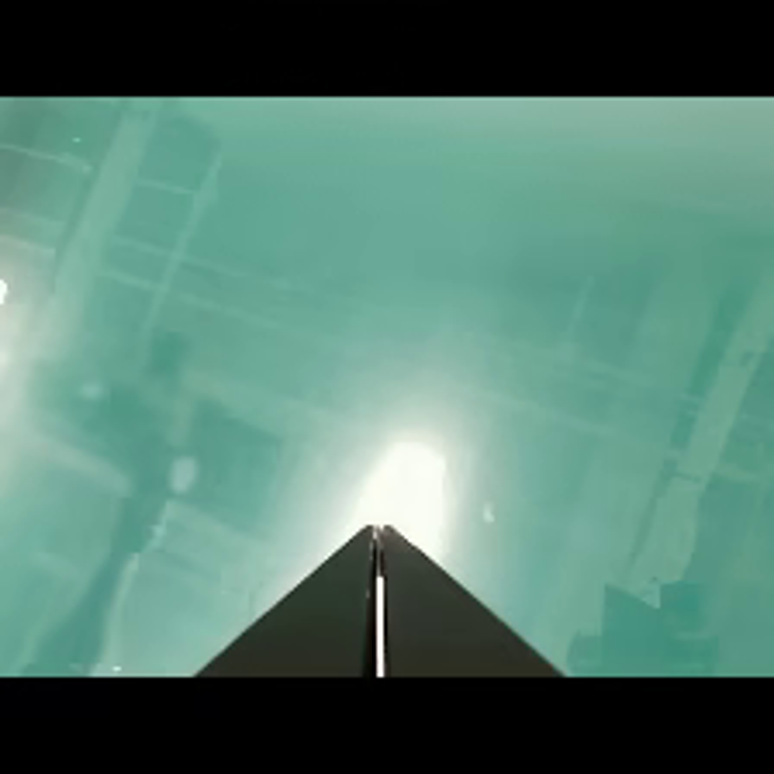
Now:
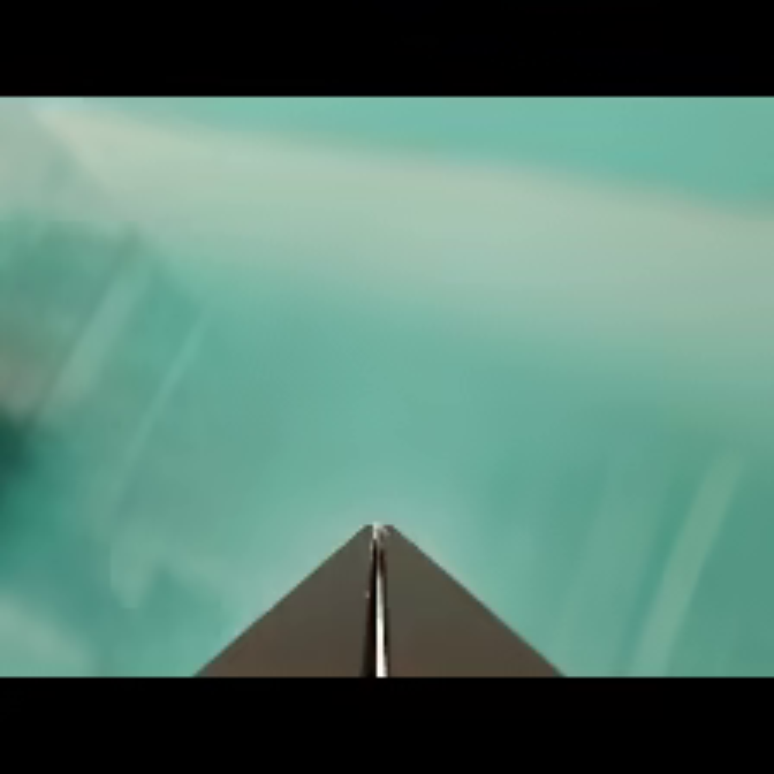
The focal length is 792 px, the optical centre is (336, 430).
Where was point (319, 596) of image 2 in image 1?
on the gripper
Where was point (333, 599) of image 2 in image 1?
on the gripper
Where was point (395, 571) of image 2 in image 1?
on the gripper
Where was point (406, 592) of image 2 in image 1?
on the gripper
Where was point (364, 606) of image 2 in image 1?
on the gripper
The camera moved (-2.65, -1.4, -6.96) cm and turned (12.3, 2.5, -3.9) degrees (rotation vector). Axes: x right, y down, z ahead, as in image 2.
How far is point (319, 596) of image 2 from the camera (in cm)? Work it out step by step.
Match in image 1: it moves with the camera, so can't triangulate
Estimated depth ≈ 13.0 cm
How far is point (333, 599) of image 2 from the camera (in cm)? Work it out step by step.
Match in image 1: it moves with the camera, so can't triangulate
Estimated depth ≈ 12.8 cm
